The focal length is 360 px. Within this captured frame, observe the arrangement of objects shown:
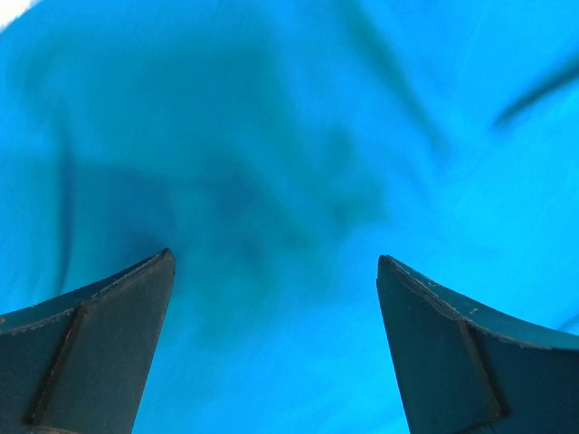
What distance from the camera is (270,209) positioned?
16.8 centimetres

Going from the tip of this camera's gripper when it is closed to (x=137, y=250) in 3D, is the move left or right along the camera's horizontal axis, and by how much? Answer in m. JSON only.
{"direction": "left", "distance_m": 0.059}

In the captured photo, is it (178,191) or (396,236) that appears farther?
(396,236)

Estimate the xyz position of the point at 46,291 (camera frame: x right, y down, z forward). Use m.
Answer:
(-0.099, 0.030, 0.143)

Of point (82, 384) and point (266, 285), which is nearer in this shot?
point (82, 384)

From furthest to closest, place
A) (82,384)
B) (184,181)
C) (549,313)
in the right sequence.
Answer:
(549,313)
(184,181)
(82,384)

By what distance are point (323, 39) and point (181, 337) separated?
0.15 m

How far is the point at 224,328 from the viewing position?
18.7 centimetres

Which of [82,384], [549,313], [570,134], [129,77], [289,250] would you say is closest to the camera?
[82,384]

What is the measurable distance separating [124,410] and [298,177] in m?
0.11

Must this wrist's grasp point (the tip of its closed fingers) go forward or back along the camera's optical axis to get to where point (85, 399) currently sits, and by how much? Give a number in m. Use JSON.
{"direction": "back", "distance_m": 0.063}

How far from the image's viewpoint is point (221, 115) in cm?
14.1

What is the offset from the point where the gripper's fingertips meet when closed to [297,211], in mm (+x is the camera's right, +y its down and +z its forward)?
(10, -22, 25)

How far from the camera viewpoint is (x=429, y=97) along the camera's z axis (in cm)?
17.6

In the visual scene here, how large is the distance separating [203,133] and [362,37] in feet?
0.26

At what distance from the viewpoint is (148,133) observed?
133mm

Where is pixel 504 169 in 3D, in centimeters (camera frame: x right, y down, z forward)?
(13.7, -3.2, 22.2)

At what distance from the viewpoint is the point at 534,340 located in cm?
6.2

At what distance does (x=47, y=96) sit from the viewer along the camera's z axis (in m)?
0.12

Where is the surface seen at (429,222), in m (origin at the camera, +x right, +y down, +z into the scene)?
(0.086, 0.002, 0.215)

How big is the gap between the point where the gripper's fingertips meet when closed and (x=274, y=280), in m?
0.04

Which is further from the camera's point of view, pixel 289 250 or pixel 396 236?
pixel 396 236

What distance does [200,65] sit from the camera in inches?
5.14

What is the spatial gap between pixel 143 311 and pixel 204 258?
0.161 feet

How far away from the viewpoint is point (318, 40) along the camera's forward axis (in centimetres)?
14.3

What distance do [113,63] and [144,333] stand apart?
9.3 cm

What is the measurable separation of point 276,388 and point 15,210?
0.17 metres
